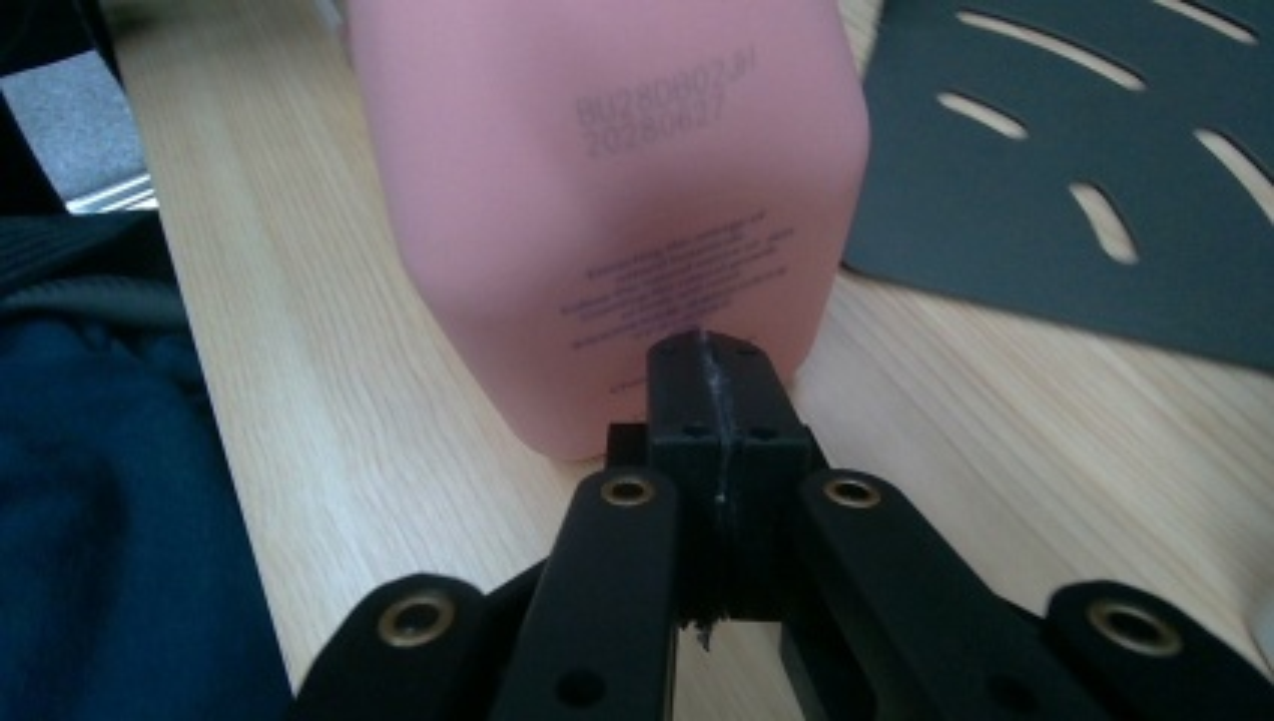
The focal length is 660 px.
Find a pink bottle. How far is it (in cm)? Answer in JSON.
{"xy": [611, 253], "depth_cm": 8.7}
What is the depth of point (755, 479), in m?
0.08
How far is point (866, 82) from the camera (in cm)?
19.5
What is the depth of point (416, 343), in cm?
16.1
